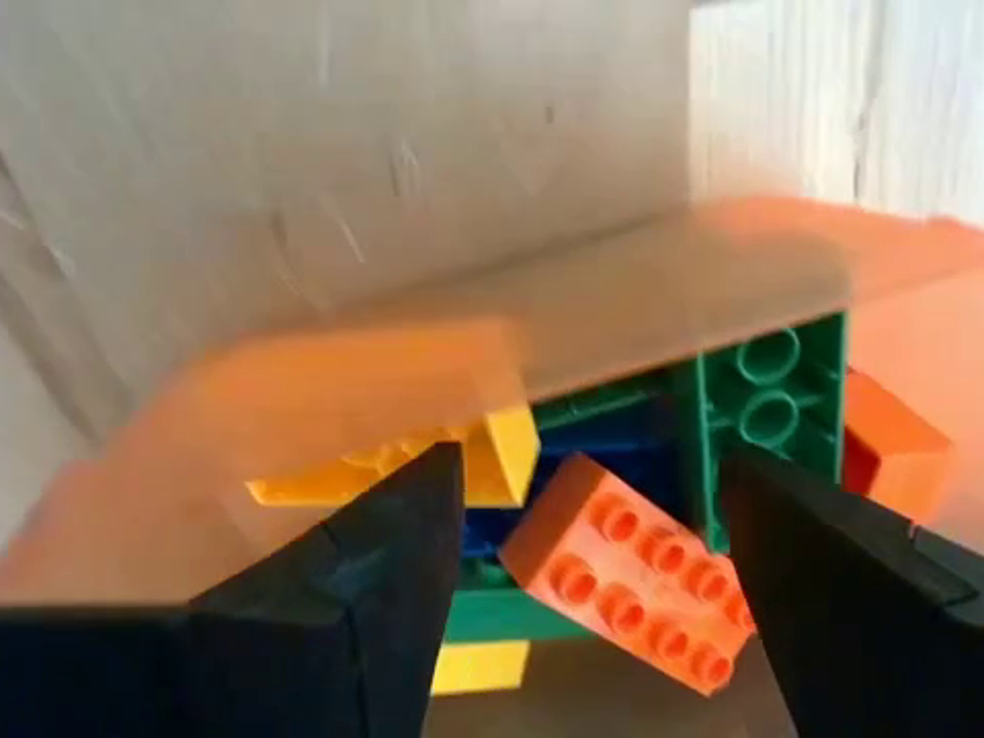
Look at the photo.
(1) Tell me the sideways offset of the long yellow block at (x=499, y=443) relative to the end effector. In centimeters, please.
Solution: Roughly 1.7 centimeters left for the long yellow block at (x=499, y=443).
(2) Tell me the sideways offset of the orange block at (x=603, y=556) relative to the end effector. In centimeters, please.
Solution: Roughly 0.5 centimeters right for the orange block at (x=603, y=556).
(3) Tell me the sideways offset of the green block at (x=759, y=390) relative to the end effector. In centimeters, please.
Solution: Roughly 3.6 centimeters right for the green block at (x=759, y=390).
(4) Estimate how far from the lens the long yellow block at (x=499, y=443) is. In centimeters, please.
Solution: Somewhere near 12.7 centimeters.
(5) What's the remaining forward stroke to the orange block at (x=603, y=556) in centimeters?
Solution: Around 2.9 centimeters to go.
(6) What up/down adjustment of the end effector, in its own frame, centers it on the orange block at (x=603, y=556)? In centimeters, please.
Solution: The up/down move of the end effector in its own frame that lines it up with the orange block at (x=603, y=556) is 3.5 centimeters down.
